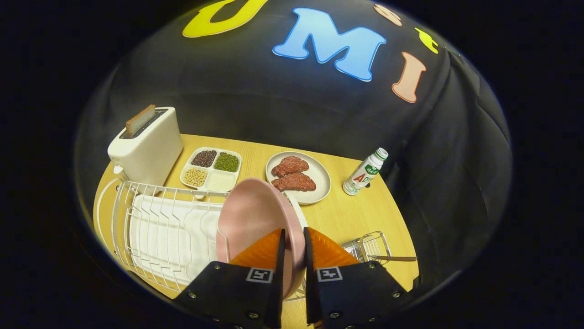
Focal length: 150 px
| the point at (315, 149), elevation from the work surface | 0.0 centimeters |
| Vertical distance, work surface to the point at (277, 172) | 2.5 centimeters |
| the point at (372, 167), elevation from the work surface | 14.5 centimeters |
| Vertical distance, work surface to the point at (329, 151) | 0.0 centimeters |
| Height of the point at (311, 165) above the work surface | 1.6 centimeters |
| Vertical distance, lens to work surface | 33.5 centimeters |
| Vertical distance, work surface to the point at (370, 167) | 14.1 centimeters |
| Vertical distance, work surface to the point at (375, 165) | 15.4 centimeters |
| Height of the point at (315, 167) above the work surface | 1.8 centimeters |
